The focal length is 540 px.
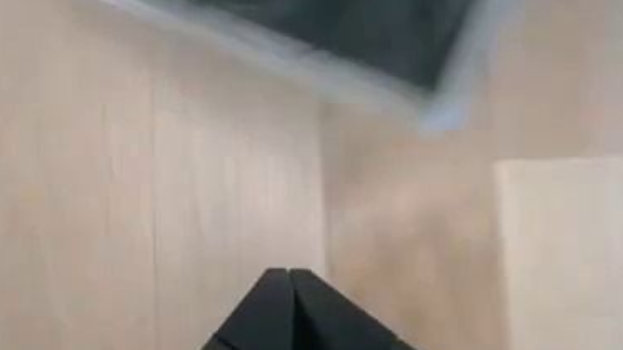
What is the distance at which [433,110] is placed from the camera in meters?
0.15

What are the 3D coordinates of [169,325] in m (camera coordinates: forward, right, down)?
(0.132, -0.037, 0.039)

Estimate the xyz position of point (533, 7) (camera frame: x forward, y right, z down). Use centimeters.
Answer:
(16.5, 6.1, -4.6)

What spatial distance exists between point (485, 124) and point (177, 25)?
8.8 centimetres

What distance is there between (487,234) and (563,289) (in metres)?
0.02

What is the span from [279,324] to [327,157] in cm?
7.3

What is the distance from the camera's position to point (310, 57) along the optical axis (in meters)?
0.15

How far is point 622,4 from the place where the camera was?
0.17m

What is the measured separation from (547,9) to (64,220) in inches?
5.73

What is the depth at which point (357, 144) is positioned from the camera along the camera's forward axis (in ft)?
0.49

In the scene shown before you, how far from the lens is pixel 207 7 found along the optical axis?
0.15 metres

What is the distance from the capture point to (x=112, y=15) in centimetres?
14.7

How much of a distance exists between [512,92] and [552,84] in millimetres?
12

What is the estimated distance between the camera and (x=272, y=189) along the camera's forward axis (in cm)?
14.4

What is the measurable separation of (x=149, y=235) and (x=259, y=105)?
0.05 metres

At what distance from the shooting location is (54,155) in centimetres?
13.7

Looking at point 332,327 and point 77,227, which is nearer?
point 332,327

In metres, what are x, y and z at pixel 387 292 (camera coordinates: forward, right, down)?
(0.143, 0.019, 0.031)

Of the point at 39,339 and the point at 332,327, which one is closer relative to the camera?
the point at 332,327

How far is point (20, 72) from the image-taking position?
0.14 metres
